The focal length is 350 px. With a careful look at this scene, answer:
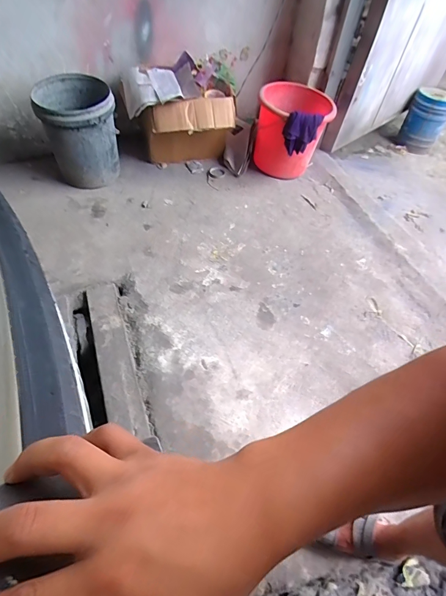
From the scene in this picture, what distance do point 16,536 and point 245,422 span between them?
93.4cm

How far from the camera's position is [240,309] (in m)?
1.287

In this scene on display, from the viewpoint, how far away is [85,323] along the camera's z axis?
4.046 ft

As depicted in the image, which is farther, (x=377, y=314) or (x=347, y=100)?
(x=347, y=100)

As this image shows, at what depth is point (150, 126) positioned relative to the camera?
163.9 cm

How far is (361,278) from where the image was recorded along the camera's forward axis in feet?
4.670

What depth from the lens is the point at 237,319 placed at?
125.1 centimetres

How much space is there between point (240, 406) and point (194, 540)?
0.922m

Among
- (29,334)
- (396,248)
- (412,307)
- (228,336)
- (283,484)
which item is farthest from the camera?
(396,248)

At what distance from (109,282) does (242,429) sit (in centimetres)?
73.3

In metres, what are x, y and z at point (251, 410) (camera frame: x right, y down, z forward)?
(0.085, 0.337, 1.058)

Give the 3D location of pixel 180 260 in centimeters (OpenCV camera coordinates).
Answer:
(-17.2, -15.0, 142.9)

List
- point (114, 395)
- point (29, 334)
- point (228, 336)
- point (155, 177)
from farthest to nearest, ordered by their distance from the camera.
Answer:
1. point (155, 177)
2. point (228, 336)
3. point (114, 395)
4. point (29, 334)

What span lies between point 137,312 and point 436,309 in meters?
1.143

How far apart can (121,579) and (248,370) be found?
99.7cm

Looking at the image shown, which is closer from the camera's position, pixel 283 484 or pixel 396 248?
pixel 283 484

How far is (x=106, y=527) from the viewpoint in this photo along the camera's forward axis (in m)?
0.162

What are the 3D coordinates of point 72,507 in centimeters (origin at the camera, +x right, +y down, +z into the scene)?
(-7.1, 9.9, 16.6)

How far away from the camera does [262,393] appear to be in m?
1.092

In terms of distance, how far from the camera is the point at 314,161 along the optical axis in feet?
6.325

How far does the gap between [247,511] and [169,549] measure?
0.134 ft

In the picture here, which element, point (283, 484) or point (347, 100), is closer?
point (283, 484)

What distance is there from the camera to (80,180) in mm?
1620
